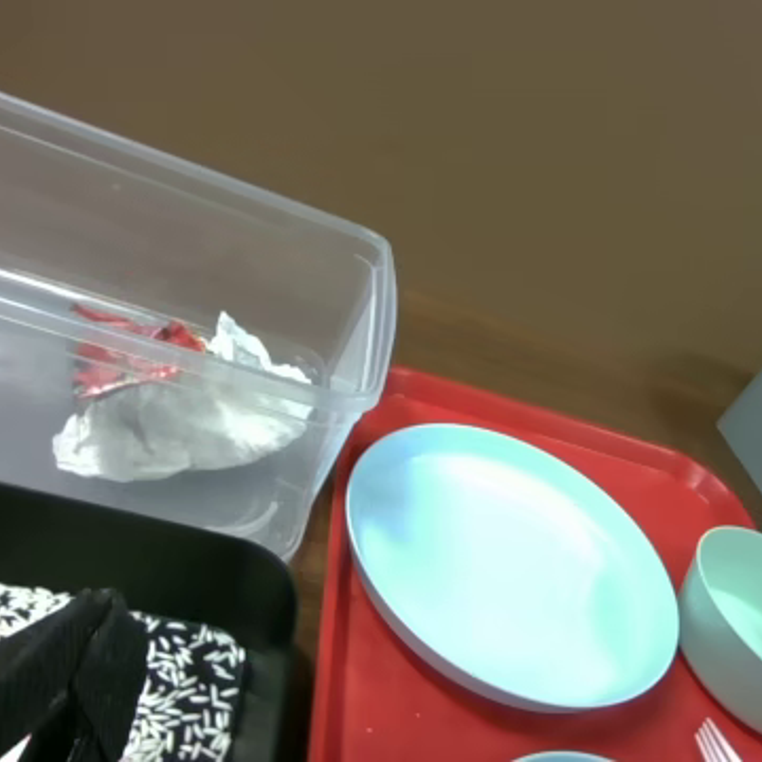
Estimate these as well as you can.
how far sideways is the blue plate at (511, 570) from the tool tip
A: left: 20 mm B: right: 20 mm
Answer: B
Looking at this photo, what's the depth of the blue plate at (511, 570)?
A: 362 mm B: 744 mm C: 1528 mm
Answer: A
Relative to the gripper, is the red serving tray at (394, 716) on the left?
A: Yes B: No
Answer: A
Determine the axial distance between the fingertips and the red serving tray at (394, 716).
A: 317 mm B: 532 mm C: 189 mm D: 112 mm
Answer: D
To aim the TCP right at the red serving tray at (394, 716), is that up or down in the image?
A: down B: up
Answer: A
